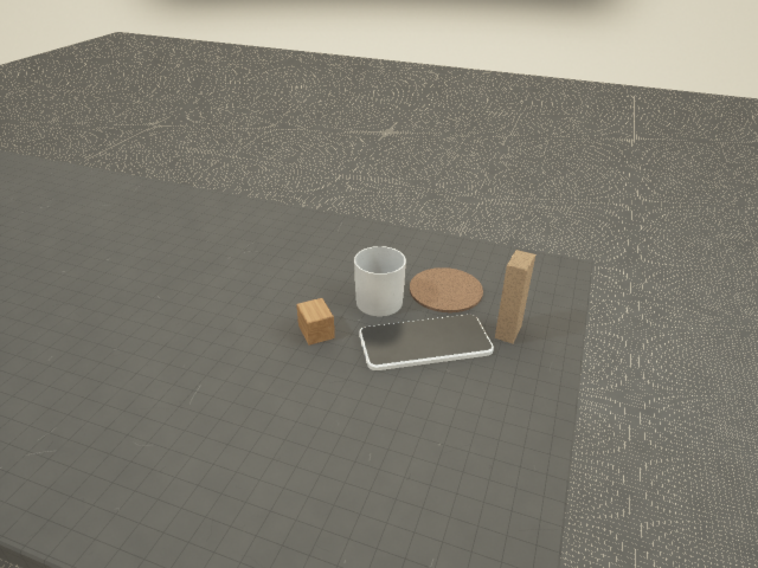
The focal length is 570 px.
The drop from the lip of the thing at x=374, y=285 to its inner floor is 0.06m.
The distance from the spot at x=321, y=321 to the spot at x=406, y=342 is 0.10m.
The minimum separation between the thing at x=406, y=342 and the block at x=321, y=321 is 0.03m.
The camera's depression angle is 35°.
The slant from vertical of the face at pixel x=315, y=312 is 90°.
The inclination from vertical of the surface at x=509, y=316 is 0°.
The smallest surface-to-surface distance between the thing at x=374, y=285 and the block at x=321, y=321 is 0.05m.
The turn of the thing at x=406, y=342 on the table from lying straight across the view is 12°.
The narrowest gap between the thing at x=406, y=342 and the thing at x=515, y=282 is 0.01m.
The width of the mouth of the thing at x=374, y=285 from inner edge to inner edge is 0.06m.
